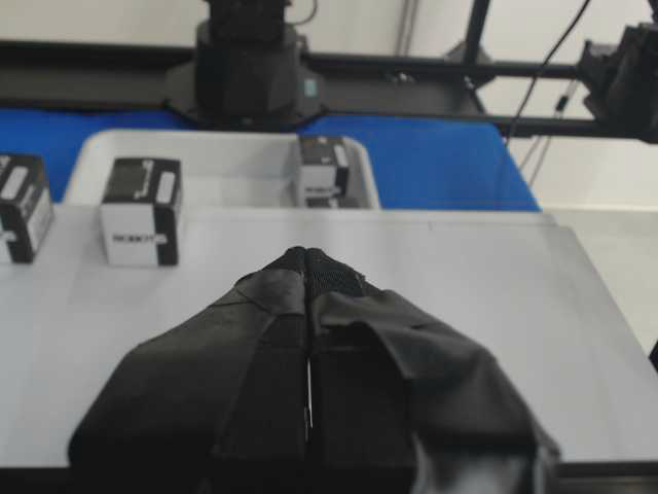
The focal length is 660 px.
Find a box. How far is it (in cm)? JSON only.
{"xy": [26, 205], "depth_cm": 43.0}
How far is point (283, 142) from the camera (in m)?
0.66
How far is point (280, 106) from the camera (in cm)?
75.5
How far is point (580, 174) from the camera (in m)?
1.98
